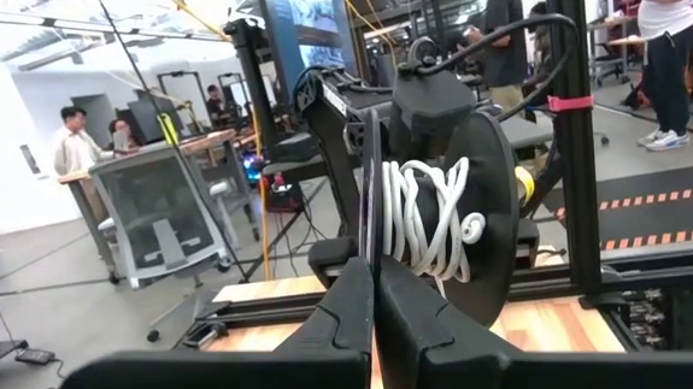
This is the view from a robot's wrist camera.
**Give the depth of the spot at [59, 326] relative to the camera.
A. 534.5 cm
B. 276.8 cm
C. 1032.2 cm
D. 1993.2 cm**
B.

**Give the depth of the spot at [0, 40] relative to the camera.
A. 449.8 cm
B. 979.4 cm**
A.

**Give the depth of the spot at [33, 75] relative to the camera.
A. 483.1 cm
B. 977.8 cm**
A.

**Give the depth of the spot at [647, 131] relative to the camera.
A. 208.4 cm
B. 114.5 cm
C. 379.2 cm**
C.

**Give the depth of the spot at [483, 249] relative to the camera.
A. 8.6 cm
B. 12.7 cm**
B.

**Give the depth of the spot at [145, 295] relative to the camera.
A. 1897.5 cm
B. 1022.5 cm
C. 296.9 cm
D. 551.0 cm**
C.

